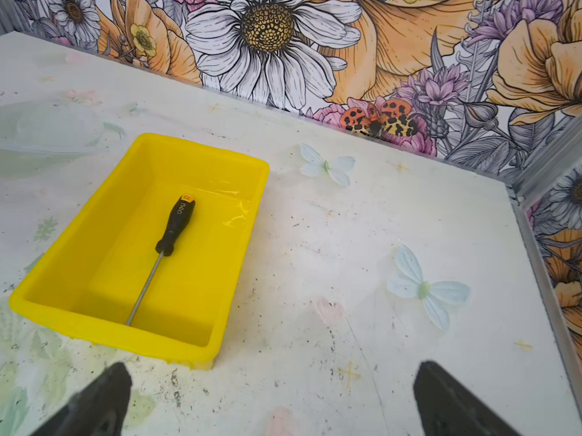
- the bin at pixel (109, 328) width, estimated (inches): 7
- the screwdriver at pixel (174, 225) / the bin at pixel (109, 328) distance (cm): 15
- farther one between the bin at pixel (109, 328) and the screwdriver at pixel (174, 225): screwdriver
